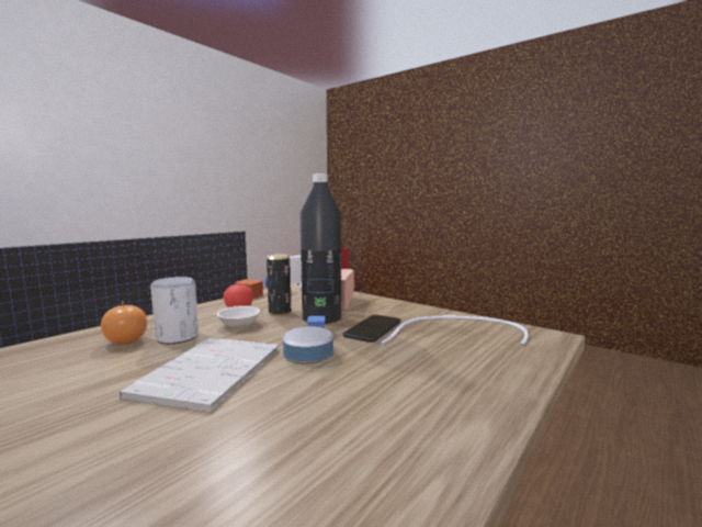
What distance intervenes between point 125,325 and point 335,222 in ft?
1.389

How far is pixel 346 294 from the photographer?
0.882m

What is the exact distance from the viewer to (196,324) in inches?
27.48

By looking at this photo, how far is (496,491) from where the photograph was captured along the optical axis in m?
0.328

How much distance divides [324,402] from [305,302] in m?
0.332

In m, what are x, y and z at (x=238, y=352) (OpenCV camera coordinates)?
(-0.184, 0.146, 0.604)

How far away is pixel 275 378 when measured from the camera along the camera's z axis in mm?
539

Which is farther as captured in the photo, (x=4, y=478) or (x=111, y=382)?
(x=111, y=382)

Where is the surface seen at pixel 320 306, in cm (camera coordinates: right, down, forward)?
(-6.3, 9.1, 77.3)

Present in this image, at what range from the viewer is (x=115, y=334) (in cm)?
63.8

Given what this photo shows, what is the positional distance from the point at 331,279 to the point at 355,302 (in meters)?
0.196

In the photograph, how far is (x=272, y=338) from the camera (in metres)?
0.695

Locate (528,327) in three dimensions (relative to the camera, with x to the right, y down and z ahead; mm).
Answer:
(363, 132, 757)

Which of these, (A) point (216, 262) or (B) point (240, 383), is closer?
(B) point (240, 383)

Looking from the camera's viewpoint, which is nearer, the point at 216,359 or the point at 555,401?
the point at 555,401

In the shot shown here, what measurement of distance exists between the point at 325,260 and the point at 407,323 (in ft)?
0.711

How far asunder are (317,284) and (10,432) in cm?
49.2

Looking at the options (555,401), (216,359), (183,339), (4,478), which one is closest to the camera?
(4,478)

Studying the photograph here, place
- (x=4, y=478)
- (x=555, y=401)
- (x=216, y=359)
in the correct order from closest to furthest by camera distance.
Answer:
(x=4, y=478)
(x=555, y=401)
(x=216, y=359)

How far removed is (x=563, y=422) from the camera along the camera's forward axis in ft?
6.548

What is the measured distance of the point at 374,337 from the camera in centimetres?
67.9

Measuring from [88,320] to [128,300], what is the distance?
11.0cm

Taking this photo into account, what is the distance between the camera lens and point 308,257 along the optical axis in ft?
2.500
